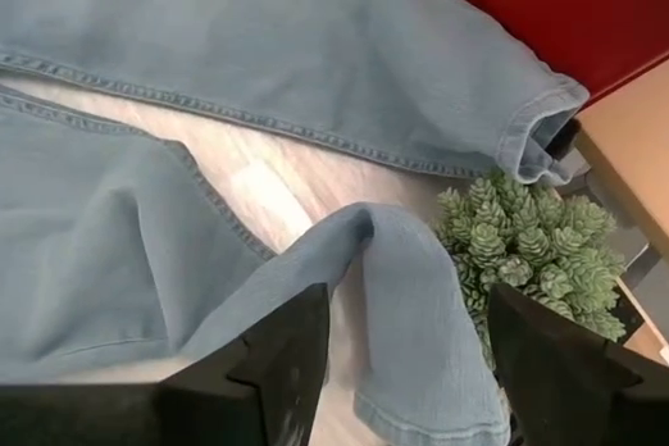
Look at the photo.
the denim located at (98, 196) along-axis distance ahead of gripper:
213 millimeters
lateral move to align with the denim located at (98, 196):
223 millimeters to the left
